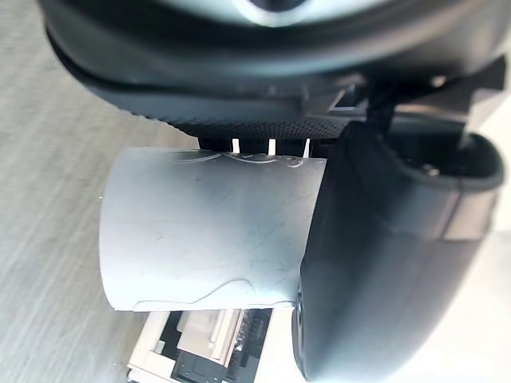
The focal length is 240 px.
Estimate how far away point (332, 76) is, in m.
0.04
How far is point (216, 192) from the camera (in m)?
0.08
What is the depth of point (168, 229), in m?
0.08
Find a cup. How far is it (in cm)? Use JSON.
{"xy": [208, 238], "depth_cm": 7.8}
